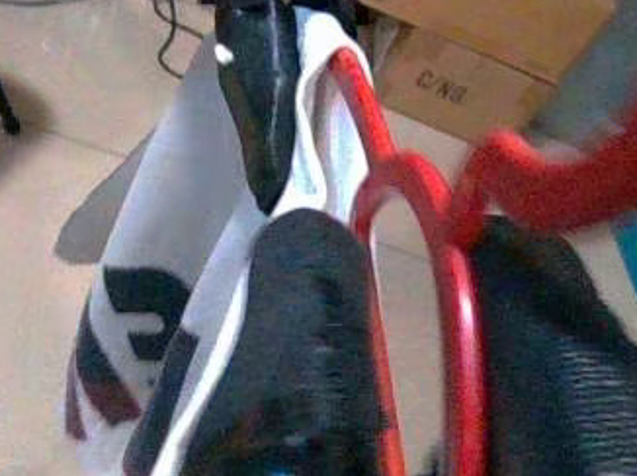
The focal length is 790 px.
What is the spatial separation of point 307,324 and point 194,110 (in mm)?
193

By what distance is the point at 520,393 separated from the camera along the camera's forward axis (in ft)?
0.208

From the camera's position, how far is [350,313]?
7.0 cm

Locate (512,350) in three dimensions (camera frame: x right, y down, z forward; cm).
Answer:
(1.6, 0.9, 6.6)

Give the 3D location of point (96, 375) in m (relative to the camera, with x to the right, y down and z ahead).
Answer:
(-0.103, 0.064, 0.376)

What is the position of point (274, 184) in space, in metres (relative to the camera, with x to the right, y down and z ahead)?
(-0.010, -0.012, 0.179)

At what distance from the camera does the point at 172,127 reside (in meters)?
0.267

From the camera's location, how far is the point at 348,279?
0.074 m

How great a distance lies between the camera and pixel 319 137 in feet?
0.611

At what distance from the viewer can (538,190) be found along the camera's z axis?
0.064 meters

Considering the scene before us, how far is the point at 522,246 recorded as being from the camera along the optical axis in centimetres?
7.2

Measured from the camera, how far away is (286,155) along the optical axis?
17.9cm

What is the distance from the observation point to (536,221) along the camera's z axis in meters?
0.065
